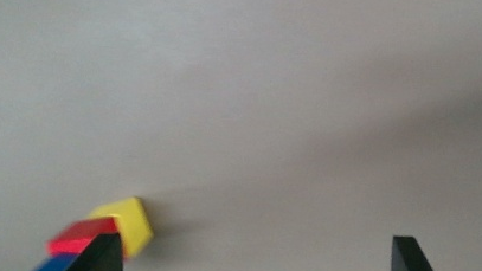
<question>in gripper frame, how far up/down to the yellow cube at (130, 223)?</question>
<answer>down by 5.3 inches</answer>
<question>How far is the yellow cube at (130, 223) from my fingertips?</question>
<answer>roughly 15.2 inches</answer>
